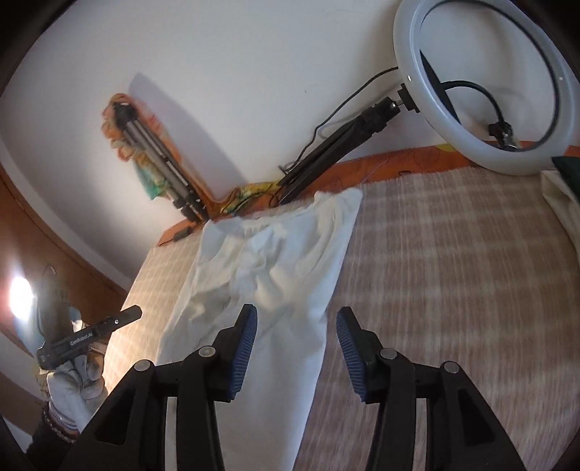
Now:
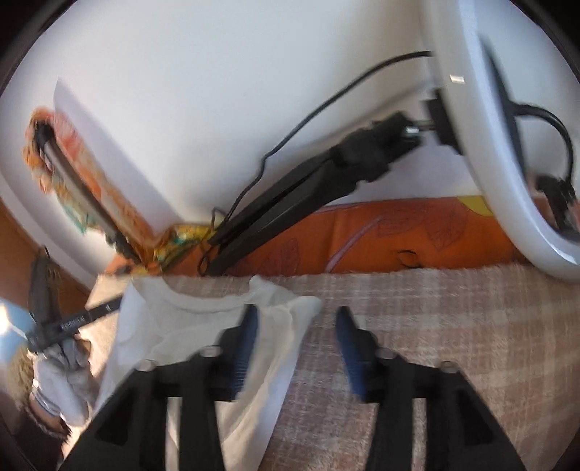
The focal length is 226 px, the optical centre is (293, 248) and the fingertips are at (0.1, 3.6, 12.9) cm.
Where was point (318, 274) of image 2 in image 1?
[356, 185]
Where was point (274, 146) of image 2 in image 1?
[322, 121]
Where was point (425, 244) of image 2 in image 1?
[415, 167]
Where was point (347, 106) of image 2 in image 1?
[362, 97]
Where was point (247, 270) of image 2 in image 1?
[308, 195]
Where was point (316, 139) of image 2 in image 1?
[347, 116]
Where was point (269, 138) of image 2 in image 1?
[319, 117]
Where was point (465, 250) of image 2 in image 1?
[439, 167]
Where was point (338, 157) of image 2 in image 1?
[361, 119]
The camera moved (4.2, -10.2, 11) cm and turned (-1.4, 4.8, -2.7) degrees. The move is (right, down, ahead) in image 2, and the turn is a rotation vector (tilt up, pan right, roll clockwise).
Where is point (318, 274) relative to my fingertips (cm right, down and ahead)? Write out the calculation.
Match in image 1: (356, 185)
Lens distortion: small
Corrected for the turn = (356, 185) rotated by (1.4, -4.8, 2.7) degrees = (339, 183)
Disparity in y = 183 - 274 = -91 px
Pixels from centre = 183 - 248 = -65 px
Depth = (focal length * move down - pixels from centre * move ahead) / disparity = (226 * (-10.2) - (-65) * 11) / (-91) = (-2305.2 - (-715)) / (-91) = -1590.2 / (-91) = 17.5 cm
Right of the camera = (x - centre x) * depth / focal length = (318 - 293) * 17.5 / 226 = 1.9 cm
Down from the camera = (y - centre y) * depth / focal length = (274 - 248) * 17.5 / 226 = 2.0 cm
Offset = (right, down, depth) - fingertips = (1.9, 2.0, 17.5) - (0.1, 3.6, 12.9) = (1.8, -1.6, 4.6) cm
Between the fingers? no
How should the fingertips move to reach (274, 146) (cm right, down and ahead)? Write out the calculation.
Match in image 1: (322, 121)
Lens distortion: too large to triangulate
Depth: about 17.1 cm
Right of the camera: about -1.5 cm
Down from the camera: about -8.4 cm
Offset = (right, down, depth) - fingertips = (-1.5, -8.4, 17.1) - (0.1, 3.6, 12.9) = (-1.6, -12.0, 4.2) cm
Between the fingers? no
